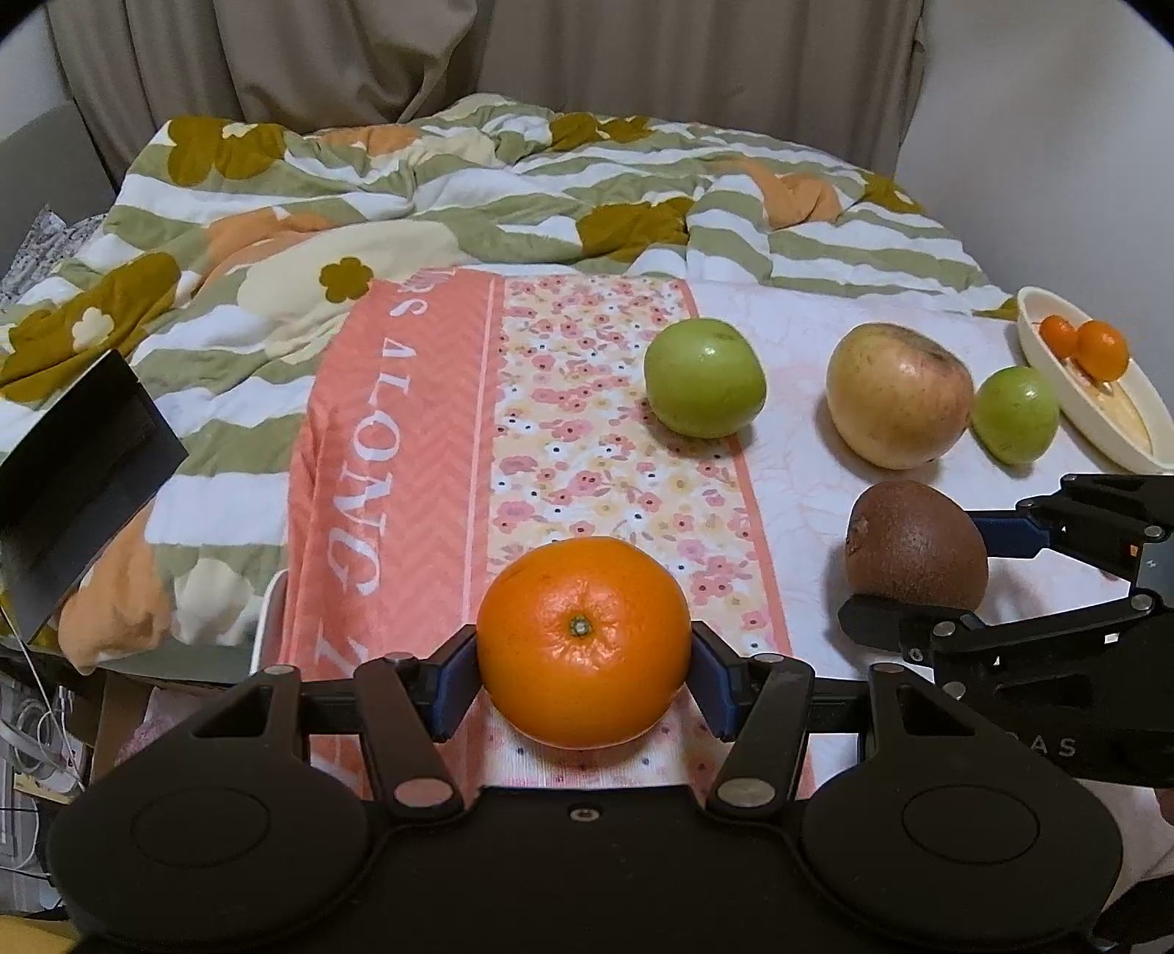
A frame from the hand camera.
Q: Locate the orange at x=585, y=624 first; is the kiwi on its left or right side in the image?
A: Right.
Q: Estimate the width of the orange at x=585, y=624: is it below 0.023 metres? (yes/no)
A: No.
